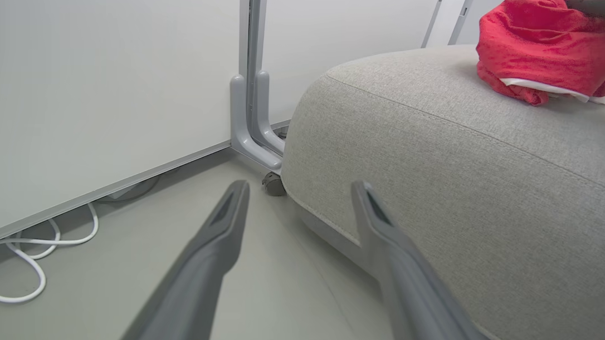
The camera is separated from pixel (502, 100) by 30.7 centimeters.
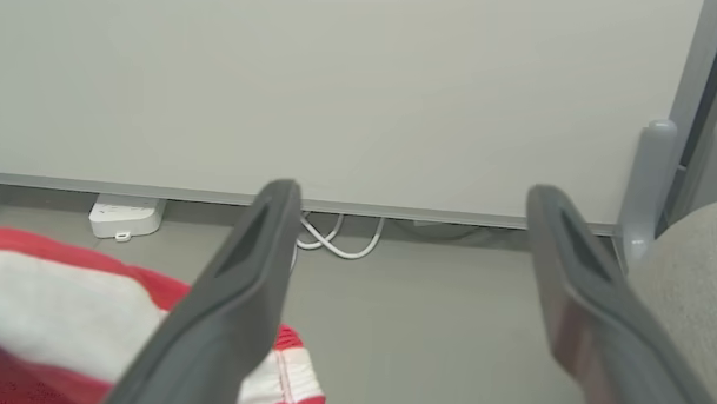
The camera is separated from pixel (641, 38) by 56.9 centimeters.
